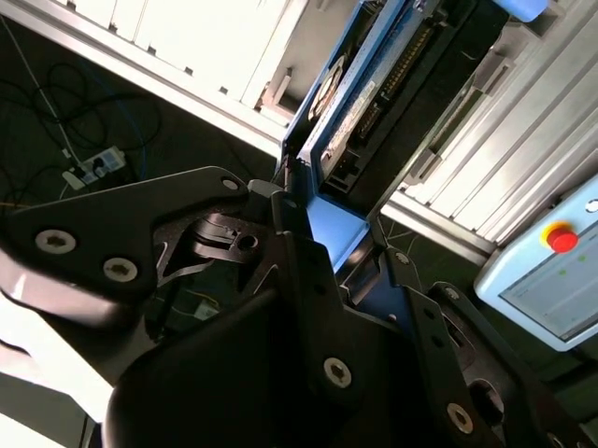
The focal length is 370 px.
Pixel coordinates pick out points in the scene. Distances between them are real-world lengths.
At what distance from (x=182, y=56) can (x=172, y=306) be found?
1.390m

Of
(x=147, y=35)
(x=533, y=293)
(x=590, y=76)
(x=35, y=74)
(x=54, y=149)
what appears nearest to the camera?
(x=147, y=35)

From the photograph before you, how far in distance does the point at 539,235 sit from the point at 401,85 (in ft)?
1.388

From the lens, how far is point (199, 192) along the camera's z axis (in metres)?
0.099

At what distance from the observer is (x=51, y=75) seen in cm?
115.8

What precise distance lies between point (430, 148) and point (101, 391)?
409 mm

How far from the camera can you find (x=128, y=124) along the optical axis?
123.6cm

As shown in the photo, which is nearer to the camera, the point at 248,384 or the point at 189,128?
the point at 248,384

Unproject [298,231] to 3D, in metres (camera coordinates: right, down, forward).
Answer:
(0.000, 0.002, 0.105)

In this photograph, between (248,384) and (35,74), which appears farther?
(35,74)

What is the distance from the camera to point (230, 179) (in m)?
0.112

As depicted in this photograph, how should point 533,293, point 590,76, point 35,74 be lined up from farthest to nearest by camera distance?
point 35,74 → point 533,293 → point 590,76

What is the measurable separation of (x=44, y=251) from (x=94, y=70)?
1.332 meters

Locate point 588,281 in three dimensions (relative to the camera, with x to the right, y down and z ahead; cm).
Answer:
(39.0, 7.9, 49.0)

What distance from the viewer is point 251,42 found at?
1.204ft

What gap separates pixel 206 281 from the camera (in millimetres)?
1528

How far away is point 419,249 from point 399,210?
1.143 metres

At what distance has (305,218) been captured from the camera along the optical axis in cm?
11.3

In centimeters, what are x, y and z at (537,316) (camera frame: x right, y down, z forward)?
(34.1, 13.4, 51.9)

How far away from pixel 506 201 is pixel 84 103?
1265 millimetres

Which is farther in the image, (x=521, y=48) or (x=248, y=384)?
(x=521, y=48)

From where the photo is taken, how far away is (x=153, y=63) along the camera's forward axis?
1.235 ft

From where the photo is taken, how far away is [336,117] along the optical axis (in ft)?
0.487
